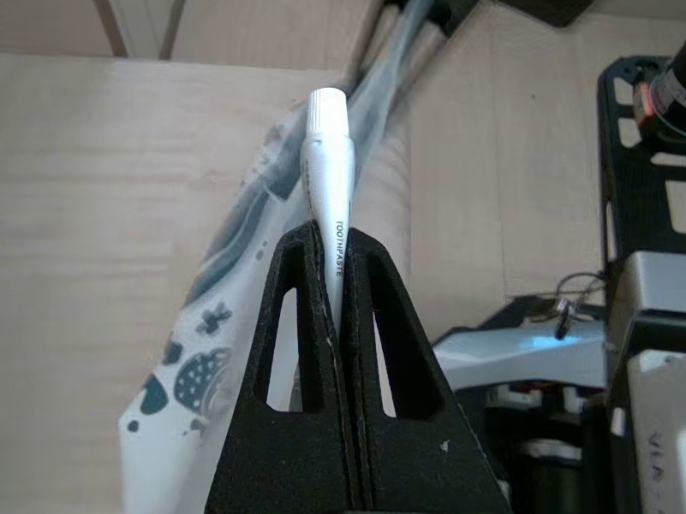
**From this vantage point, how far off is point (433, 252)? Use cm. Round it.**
113 cm

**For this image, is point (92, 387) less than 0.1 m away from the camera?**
no

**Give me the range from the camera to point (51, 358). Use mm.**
266 mm

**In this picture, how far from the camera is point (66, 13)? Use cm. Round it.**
32 cm

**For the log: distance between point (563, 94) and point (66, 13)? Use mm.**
1244 mm

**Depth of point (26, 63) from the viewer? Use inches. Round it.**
13 in

